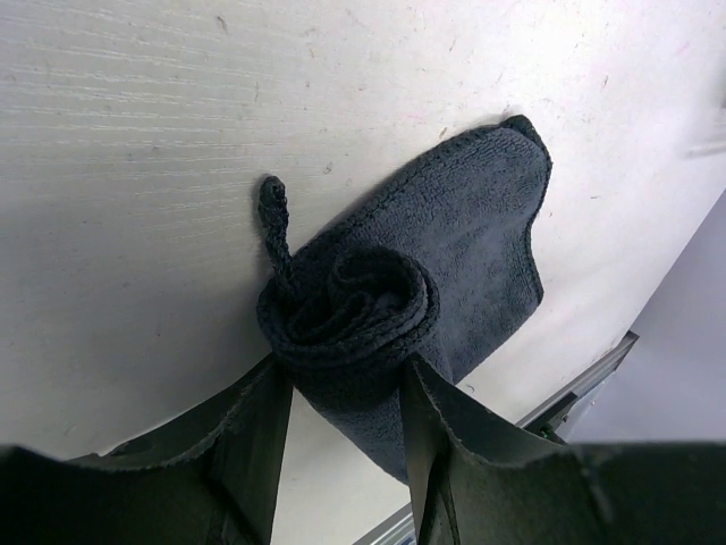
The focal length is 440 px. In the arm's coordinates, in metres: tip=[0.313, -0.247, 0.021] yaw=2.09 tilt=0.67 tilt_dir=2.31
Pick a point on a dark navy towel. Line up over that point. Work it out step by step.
Dark navy towel: pixel (429, 224)
Spot straight below the gripper: (345, 349)
Gap right in the picture ≈ 0.040 m
Gap up in the picture ≈ 0.030 m
Picture right, in the arm's axes = (cos(yaw), sin(yaw)) = (cos(2.09), sin(2.09)) = (-0.496, 0.868)
Picture up, in the arm's axes = (-sin(yaw), cos(yaw)) = (-0.868, -0.496)
Move = gap right × picture right + gap up × picture up = 0.040 × (-0.496, 0.868) + 0.030 × (-0.868, -0.496) = (-0.046, 0.020) m
New position = tip + move = (0.313, -0.247) + (-0.046, 0.020) = (0.267, -0.227) m
Length of the move = √((-0.046)² + 0.020²) = 0.050 m
Lined up to begin with (within 0.02 m)? 0.050 ≥ 0.02, so no
